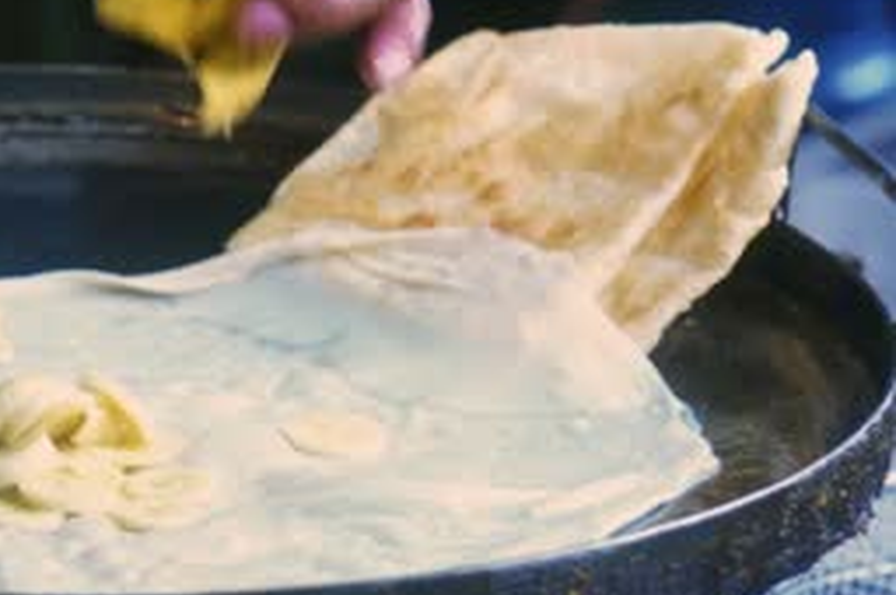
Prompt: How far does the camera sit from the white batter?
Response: 1.048 m

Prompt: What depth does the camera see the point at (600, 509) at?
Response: 0.933 m

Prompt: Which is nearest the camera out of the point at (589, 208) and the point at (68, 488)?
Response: the point at (68, 488)

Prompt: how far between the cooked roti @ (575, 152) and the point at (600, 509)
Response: 0.193 m

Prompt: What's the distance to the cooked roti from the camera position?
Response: 1.097 m

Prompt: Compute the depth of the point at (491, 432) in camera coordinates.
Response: 0.987 m

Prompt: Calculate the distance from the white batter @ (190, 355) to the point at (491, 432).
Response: 0.103 m

